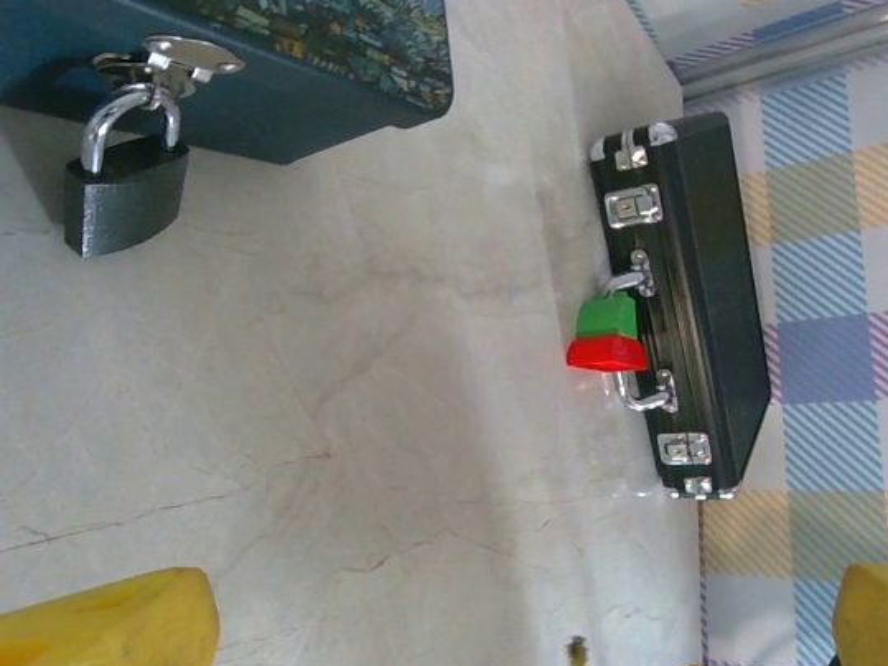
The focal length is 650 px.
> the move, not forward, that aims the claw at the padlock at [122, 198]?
0.104m left and 0.036m up
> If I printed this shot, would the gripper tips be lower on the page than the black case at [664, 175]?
yes
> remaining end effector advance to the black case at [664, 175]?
0.395m
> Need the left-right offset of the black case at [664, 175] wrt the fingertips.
0.103m right
